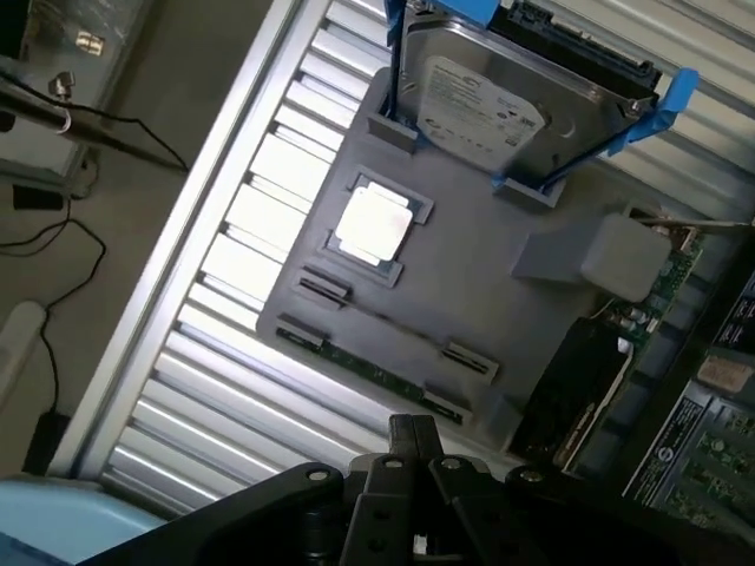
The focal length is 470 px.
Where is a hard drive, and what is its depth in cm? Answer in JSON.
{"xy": [496, 99], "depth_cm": 20.8}
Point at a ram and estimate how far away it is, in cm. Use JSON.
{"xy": [367, 367], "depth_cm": 31.9}
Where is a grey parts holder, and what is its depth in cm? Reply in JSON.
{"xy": [473, 276], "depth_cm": 32.1}
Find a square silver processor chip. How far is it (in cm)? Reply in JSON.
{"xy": [374, 223], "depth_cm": 30.8}
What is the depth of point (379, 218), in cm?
30.8
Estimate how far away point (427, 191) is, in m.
0.319
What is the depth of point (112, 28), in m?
1.058
